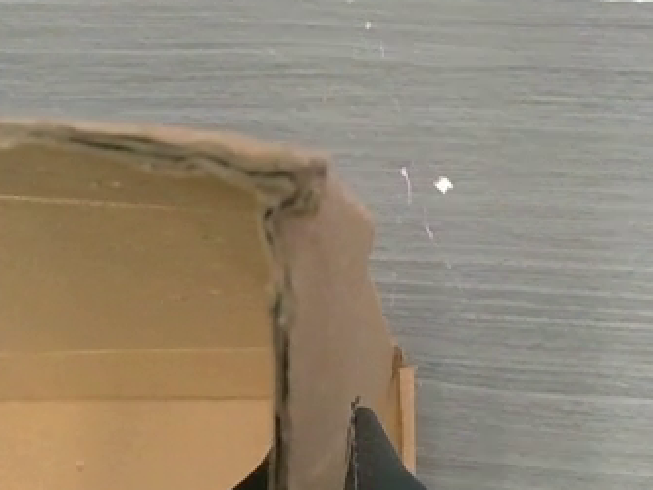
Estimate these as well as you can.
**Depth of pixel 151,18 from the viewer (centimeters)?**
41.6cm.

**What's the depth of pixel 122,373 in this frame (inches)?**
11.0in.

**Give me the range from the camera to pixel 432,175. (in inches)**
14.3in.

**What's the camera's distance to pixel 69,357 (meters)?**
0.261m.

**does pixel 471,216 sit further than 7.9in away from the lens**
Yes.

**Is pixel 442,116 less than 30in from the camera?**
Yes.

